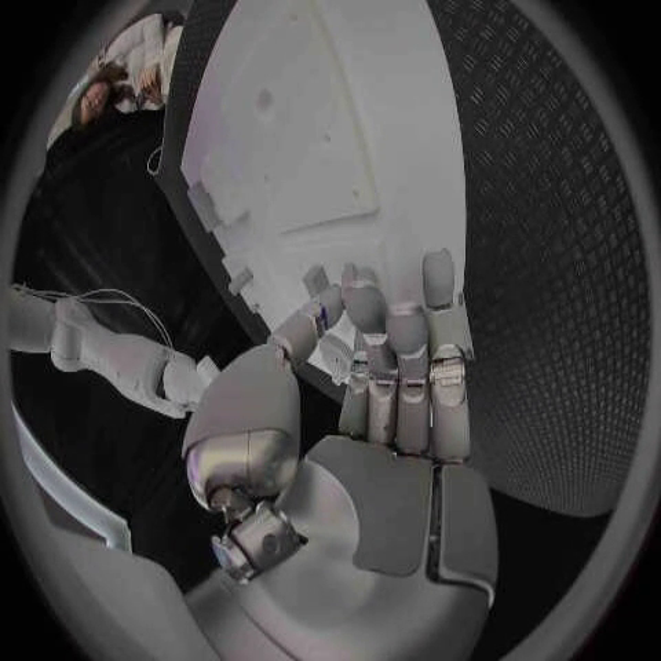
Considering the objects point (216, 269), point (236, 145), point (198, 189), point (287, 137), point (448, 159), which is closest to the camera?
point (448, 159)

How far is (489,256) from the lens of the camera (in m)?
0.080

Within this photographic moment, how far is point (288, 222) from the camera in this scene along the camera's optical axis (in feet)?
0.484

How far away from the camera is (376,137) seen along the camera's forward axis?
0.077 metres

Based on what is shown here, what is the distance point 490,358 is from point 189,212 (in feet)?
1.892

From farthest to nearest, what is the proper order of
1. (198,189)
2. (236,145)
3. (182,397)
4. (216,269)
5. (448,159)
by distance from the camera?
(216,269) → (182,397) → (198,189) → (236,145) → (448,159)

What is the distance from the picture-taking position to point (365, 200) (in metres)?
0.097

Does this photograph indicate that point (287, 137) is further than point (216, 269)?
No

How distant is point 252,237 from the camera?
0.214 m

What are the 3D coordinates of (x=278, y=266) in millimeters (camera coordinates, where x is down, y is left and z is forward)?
(-62, 65, 212)

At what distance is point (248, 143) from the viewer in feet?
0.383

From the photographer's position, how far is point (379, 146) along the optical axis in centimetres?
8.0

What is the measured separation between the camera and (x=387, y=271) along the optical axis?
4.91 inches

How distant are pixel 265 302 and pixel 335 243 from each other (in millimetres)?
202

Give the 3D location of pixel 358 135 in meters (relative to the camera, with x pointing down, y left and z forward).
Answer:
(-0.083, -0.013, 0.078)

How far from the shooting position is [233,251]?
0.280 metres

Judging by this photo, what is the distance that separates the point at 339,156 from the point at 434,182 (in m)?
0.053

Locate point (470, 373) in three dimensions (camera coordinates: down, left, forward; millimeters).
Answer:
(30, -121, 137)

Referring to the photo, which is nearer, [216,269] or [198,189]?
[198,189]

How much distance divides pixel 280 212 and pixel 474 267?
0.151 metres

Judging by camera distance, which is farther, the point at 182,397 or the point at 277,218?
the point at 182,397

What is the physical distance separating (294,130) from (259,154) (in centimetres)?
4.6

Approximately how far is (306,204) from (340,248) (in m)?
0.037
